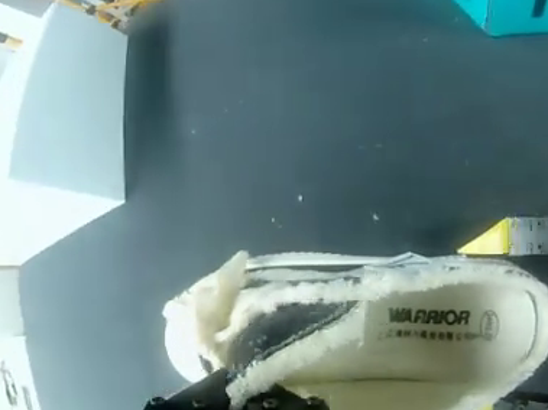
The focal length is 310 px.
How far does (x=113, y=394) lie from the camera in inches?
10.92

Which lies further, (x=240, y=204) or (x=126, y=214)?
(x=126, y=214)

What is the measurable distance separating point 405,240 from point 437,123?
3.53 inches

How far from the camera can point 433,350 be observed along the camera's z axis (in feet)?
0.48

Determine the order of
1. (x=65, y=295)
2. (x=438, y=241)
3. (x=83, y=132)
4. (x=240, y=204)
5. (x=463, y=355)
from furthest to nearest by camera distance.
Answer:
1. (x=65, y=295)
2. (x=83, y=132)
3. (x=240, y=204)
4. (x=438, y=241)
5. (x=463, y=355)

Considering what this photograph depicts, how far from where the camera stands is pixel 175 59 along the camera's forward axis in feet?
1.06

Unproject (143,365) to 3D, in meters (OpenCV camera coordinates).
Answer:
(-0.134, 0.164, 0.263)

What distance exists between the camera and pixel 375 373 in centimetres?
15.1

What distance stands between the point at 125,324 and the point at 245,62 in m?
0.30

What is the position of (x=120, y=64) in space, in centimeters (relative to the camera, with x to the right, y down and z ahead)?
(-20.4, -21.1, 36.2)

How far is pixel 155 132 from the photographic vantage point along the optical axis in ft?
1.02

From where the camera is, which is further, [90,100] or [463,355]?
[90,100]

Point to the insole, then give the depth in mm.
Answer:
(431, 338), 148 mm

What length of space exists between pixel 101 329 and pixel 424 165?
37.2cm

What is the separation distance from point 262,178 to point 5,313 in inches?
55.15

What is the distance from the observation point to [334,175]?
221mm

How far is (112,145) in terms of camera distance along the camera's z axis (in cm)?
31.3

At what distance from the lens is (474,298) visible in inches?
5.57
